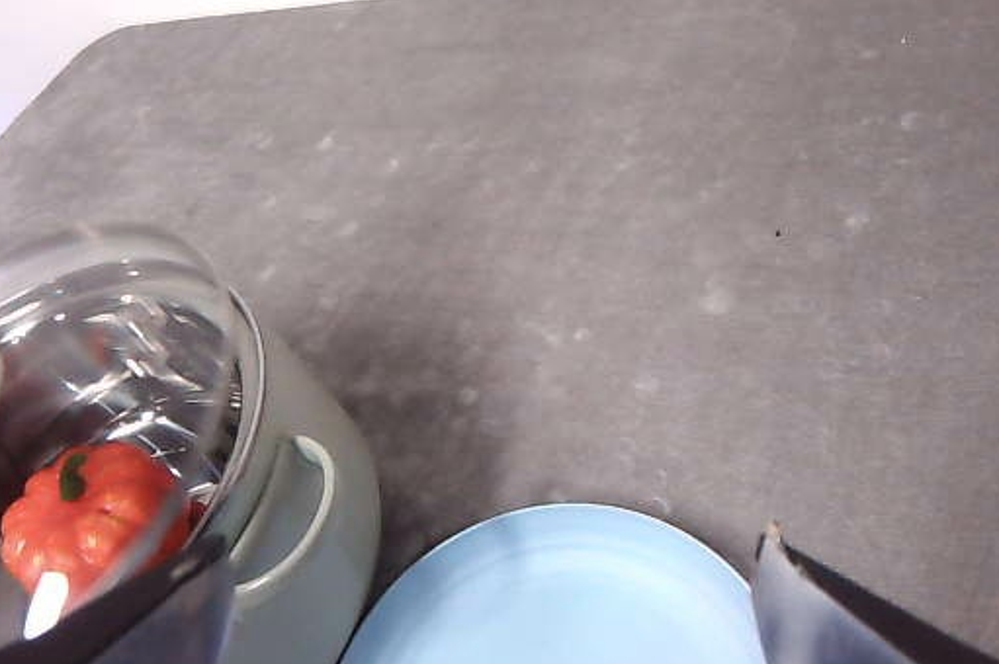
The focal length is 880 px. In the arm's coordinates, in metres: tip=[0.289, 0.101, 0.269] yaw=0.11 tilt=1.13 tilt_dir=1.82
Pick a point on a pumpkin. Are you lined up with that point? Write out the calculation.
Pumpkin: pixel (90, 514)
Where the gripper would land if lowered straight down: below the image
Offset right in the image: about -0.222 m
Offset up in the image: about 0.145 m
Image right, in the arm's axes = (cos(yaw), sin(yaw)) = (cos(0.11), sin(0.11)) = (0.994, 0.110)
Image up, in the arm's axes = (-sin(yaw), cos(yaw)) = (-0.110, 0.994)
Move = offset right * image right + offset up * image up = -0.222 * (0.994, 0.110) + 0.145 * (-0.110, 0.994) = (-0.237, 0.120) m
Goal = tip + move = (0.289, 0.101) + (-0.237, 0.120) = (0.052, 0.221) m
Length of the move = sqrt((-0.237)^2 + 0.120^2) = 0.266 m
Lined up (within 0.02 m)? 0.266 >= 0.02, so no
